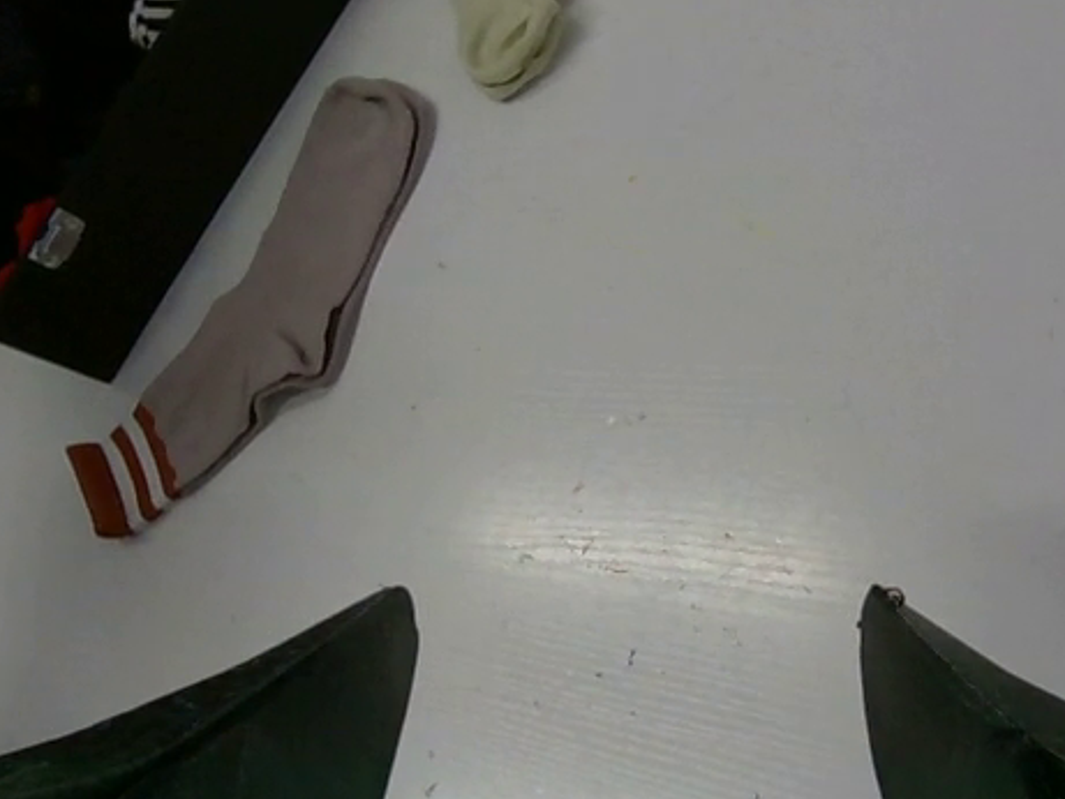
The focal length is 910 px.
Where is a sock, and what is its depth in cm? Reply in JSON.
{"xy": [269, 345], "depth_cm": 47.4}
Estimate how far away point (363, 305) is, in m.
0.474
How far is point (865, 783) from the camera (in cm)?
32.6
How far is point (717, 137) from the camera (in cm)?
41.6
